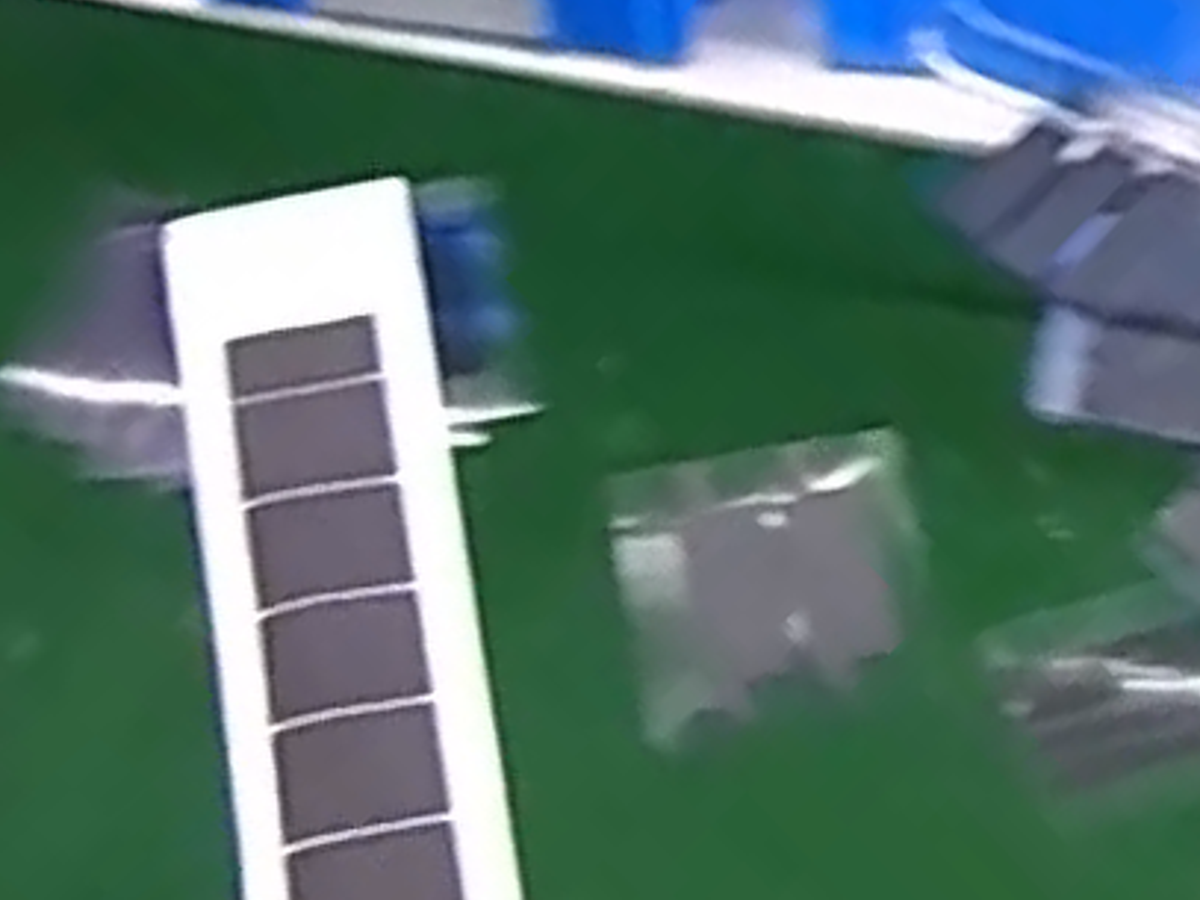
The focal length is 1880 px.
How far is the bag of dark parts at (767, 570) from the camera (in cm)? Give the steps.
Edges: (623, 615), (925, 560)
Real size ≈ 6.2 cm
Apparent size = √((925 − 623)² + (615 − 560)²) = 307 px
Distance = focal length × real size / apparent size = 1880 × 6.2 / 307 = 38.0 cm
